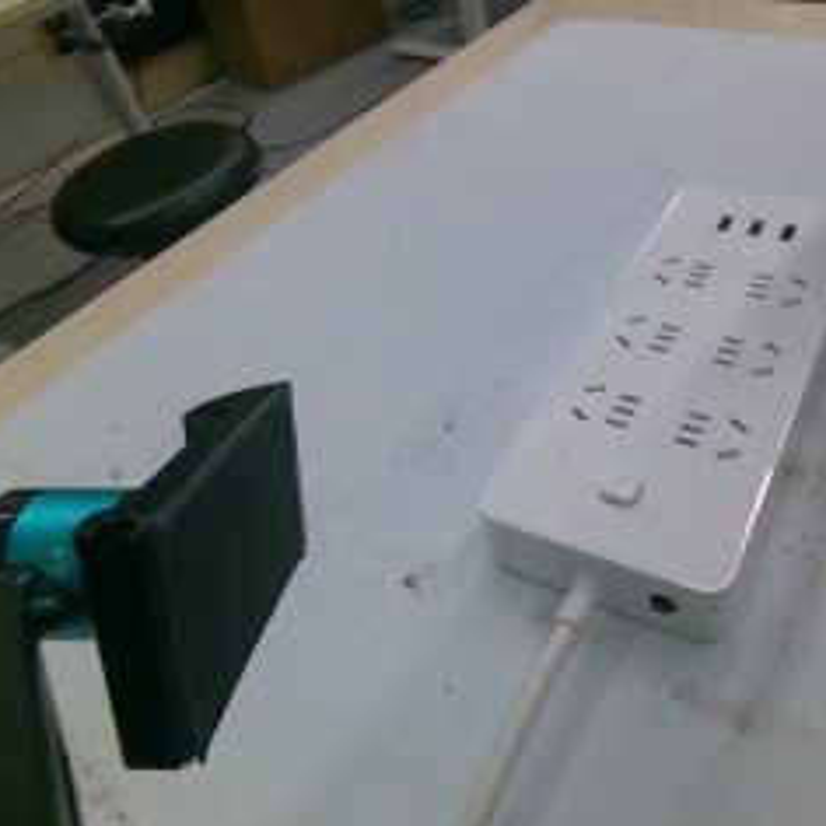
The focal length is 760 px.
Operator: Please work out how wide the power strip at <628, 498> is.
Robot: 0.084 metres.
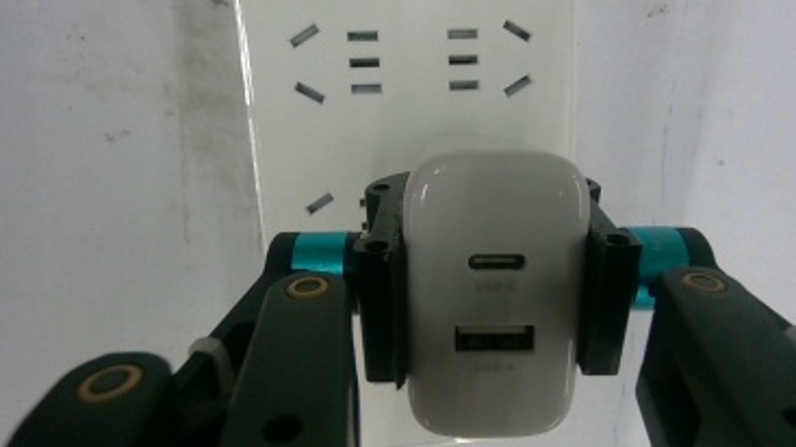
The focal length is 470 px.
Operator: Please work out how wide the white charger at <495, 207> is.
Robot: 0.032 metres.
